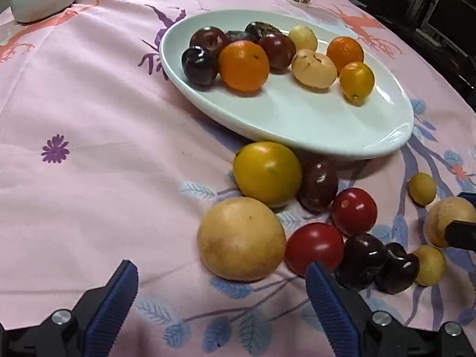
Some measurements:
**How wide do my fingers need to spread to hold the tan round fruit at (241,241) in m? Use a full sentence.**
A gripper closing on the tan round fruit at (241,241) needs an opening of about 0.044 m.

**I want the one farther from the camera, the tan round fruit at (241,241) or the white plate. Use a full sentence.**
Out of the tan round fruit at (241,241) and the white plate, the one further from the camera is the white plate.

